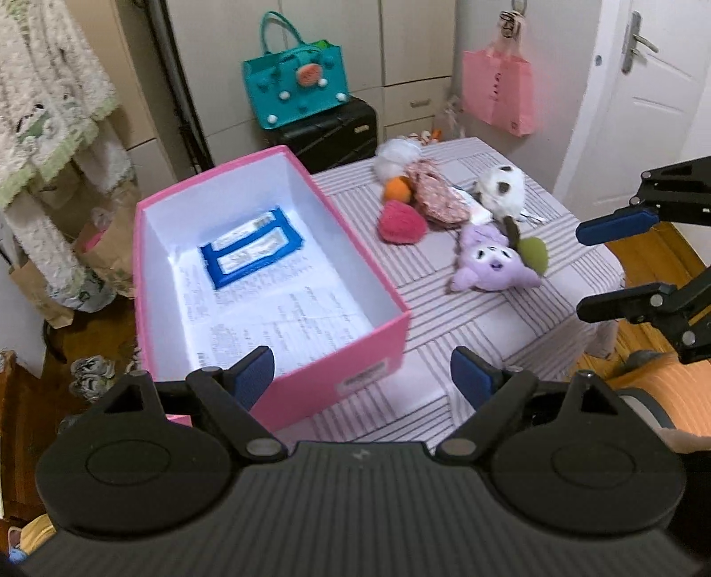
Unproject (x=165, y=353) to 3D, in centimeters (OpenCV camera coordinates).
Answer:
(-17.7, 7.3, 26.1)

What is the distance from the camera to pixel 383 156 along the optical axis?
1.528 ft

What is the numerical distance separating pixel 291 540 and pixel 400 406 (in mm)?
279

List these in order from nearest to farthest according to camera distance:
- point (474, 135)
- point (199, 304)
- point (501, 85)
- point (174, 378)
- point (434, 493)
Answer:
point (434, 493)
point (174, 378)
point (199, 304)
point (501, 85)
point (474, 135)

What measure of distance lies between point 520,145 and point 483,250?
3.001 ft

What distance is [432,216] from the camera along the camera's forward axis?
422 millimetres

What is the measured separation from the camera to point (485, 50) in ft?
3.000

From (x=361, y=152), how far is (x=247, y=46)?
529mm

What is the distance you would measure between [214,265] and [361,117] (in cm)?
77.3

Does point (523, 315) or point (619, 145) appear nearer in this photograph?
point (523, 315)

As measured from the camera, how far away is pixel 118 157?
89.3cm

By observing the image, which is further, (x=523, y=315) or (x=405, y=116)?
(x=405, y=116)

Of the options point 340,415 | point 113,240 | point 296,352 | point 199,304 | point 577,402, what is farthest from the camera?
point 113,240

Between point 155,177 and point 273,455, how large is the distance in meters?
1.356

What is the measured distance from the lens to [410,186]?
44.7 cm

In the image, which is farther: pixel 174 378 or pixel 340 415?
pixel 340 415

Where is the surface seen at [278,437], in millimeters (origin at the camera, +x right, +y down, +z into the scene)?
(-74, 152, 276)

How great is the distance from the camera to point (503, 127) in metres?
0.984

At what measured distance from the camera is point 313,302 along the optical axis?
36.7 centimetres

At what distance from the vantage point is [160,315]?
0.291 meters

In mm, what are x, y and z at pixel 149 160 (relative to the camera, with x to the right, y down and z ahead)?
(-794, -434, 1024)

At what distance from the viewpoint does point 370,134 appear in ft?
3.363

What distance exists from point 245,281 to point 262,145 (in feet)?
2.882
